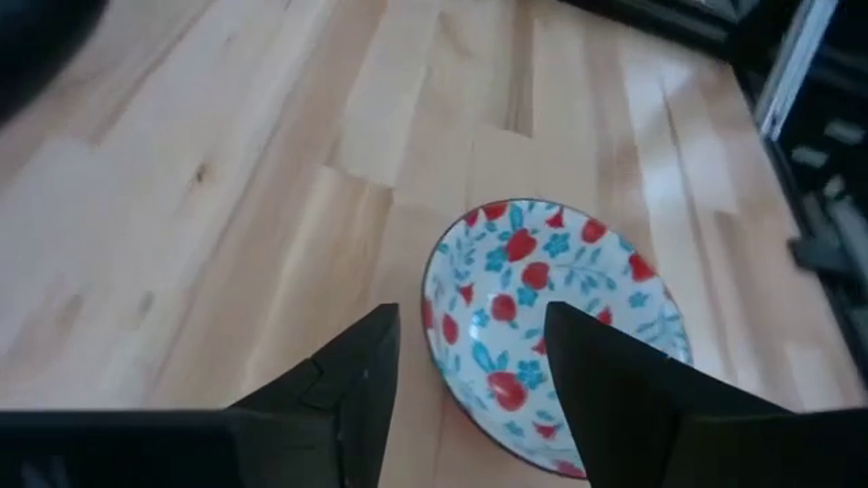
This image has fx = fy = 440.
Q1. How far must the fingertips go to be at the flowered bowl at (525,255)? Report lengths in mm.
A1. 122

